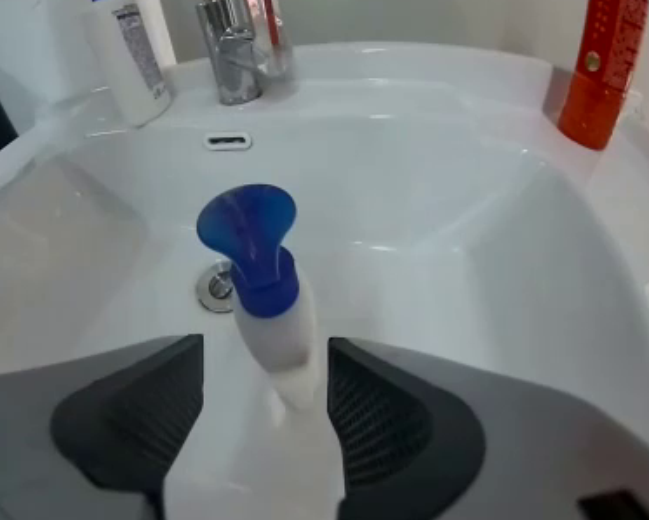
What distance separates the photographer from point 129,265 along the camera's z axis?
280mm

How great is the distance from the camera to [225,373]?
8.82 inches

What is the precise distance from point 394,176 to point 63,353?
406 millimetres

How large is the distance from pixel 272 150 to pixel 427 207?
0.162 meters

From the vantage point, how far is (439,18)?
27.7 centimetres

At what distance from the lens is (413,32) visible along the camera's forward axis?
298 millimetres

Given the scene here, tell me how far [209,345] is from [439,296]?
0.725 ft

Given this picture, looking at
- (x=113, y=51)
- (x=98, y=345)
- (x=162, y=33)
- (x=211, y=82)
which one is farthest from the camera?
(x=162, y=33)

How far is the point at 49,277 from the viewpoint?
0.804ft

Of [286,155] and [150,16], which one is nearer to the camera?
[286,155]

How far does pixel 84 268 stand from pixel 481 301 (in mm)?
460

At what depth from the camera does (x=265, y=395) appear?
8.39 inches

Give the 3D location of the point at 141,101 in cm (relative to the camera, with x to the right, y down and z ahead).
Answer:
(-19.3, -16.5, 20.3)

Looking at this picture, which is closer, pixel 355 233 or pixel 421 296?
pixel 421 296

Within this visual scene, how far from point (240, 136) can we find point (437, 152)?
0.184m

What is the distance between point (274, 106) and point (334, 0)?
239 millimetres

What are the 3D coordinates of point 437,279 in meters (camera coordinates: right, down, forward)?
(0.112, 0.021, 0.262)

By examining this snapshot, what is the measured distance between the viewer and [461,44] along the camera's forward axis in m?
0.301

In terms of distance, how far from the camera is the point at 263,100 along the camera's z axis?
9.18 inches

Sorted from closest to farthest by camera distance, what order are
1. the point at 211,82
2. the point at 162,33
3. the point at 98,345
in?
1. the point at 98,345
2. the point at 211,82
3. the point at 162,33

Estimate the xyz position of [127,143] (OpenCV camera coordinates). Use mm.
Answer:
(-233, -132, 236)

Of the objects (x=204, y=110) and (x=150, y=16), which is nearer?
(x=204, y=110)

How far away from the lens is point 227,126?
0.220 m
